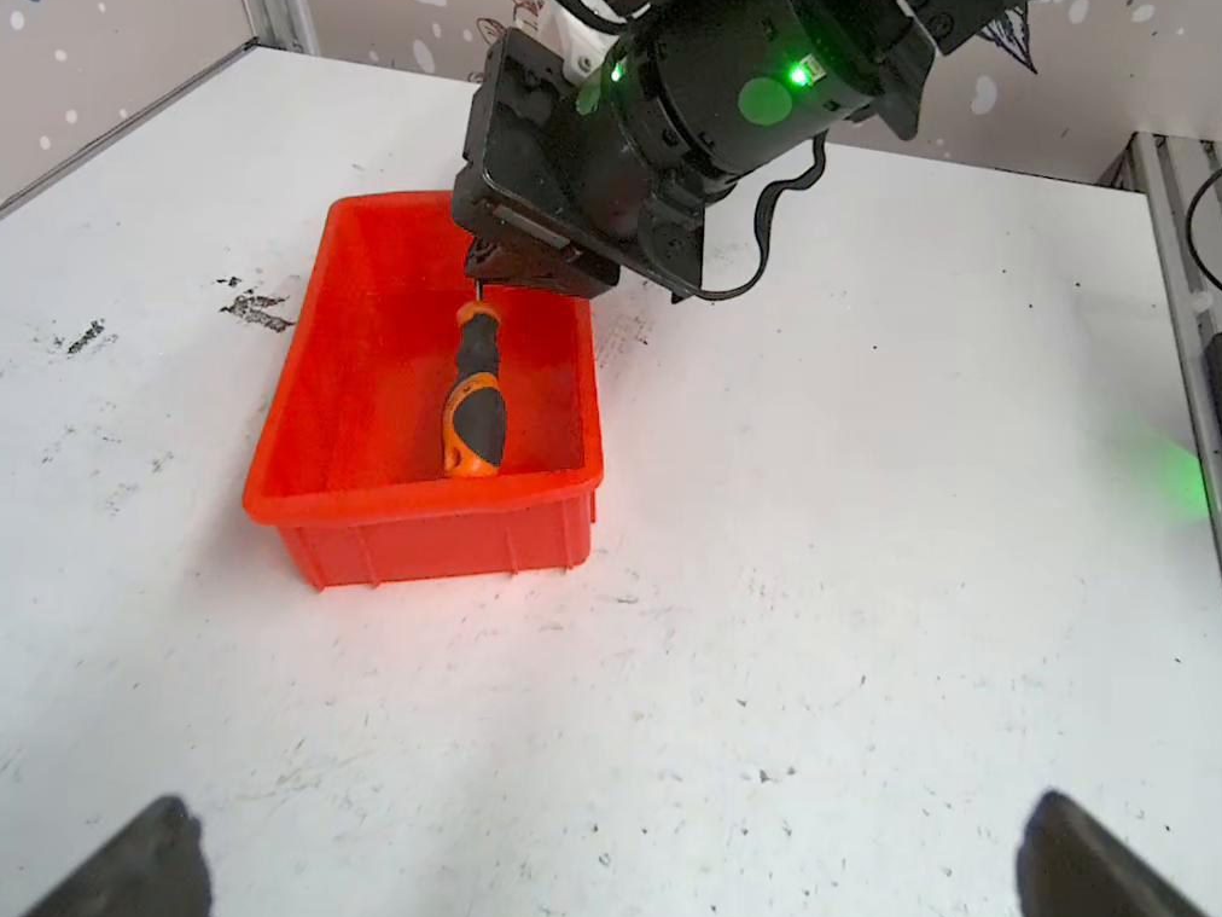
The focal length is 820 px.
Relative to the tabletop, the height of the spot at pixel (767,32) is 20.4 cm.
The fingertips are 19.1 cm off the tabletop.
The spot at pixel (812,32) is 20.5 cm above the tabletop.
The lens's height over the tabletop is 29.3 cm.
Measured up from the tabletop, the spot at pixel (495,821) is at 0.0 cm.
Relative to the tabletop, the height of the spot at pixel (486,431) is 5.7 cm.
